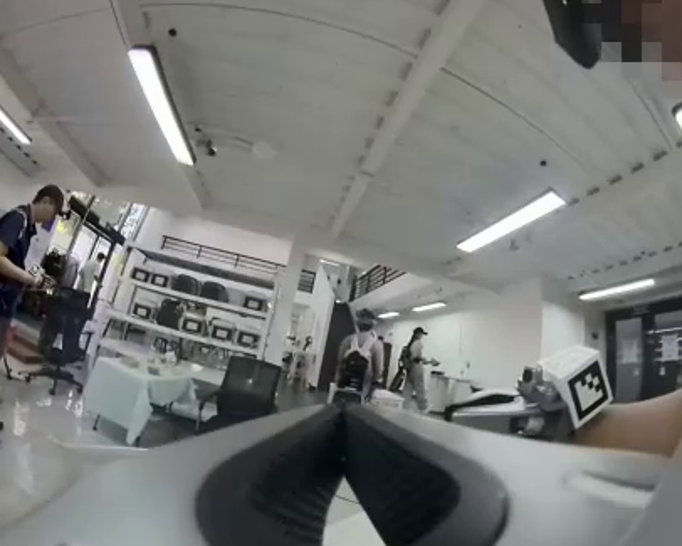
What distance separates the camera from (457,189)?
2.306 meters

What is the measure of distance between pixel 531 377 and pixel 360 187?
230.5 cm

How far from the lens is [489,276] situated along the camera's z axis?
400.0 centimetres

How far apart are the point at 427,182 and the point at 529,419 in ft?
7.979

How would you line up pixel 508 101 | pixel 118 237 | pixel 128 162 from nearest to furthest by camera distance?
pixel 508 101 → pixel 128 162 → pixel 118 237

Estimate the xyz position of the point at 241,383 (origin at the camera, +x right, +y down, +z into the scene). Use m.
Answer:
(-0.851, 0.940, 1.963)

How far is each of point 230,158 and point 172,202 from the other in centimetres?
152.0

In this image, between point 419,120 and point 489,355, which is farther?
point 489,355

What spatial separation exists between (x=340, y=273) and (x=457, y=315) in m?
2.608

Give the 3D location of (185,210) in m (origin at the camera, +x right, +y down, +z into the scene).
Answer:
(-2.249, -0.918, 3.313)

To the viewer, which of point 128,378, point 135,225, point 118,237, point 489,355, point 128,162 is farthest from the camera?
point 135,225

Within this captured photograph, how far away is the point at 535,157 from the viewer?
1.672m

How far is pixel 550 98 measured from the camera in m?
1.195

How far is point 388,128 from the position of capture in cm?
165.3

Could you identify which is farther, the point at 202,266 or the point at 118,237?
the point at 118,237

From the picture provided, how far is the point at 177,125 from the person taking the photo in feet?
5.260

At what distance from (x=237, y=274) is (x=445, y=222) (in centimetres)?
255.1

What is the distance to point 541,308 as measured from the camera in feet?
10.762

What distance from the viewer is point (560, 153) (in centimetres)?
154.9

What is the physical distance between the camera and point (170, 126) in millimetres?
1611

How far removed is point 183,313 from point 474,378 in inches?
184.36

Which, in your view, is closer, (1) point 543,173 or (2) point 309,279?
(1) point 543,173

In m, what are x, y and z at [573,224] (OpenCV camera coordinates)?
(2.279, -0.501, 1.962)
